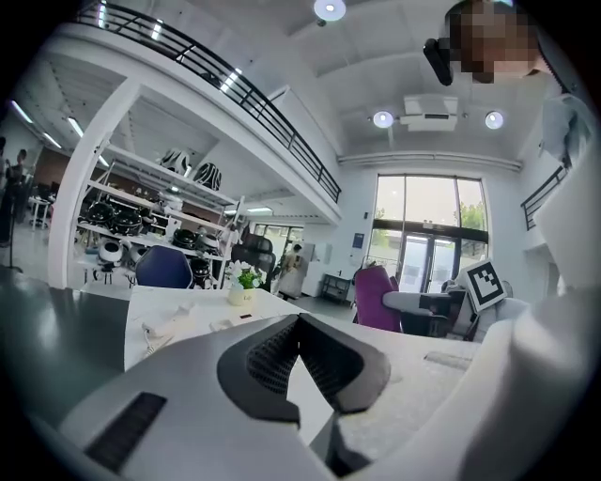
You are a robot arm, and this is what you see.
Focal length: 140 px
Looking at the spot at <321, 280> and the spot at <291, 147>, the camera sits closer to the spot at <291, 147>.
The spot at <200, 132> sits one hundred seventy-nine centimetres from the camera.
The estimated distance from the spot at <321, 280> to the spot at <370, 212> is two hundred fifty-two centimetres.
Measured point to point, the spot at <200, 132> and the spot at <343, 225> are four hundred twenty-four centimetres apart.
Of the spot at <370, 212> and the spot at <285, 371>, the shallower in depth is the spot at <285, 371>.
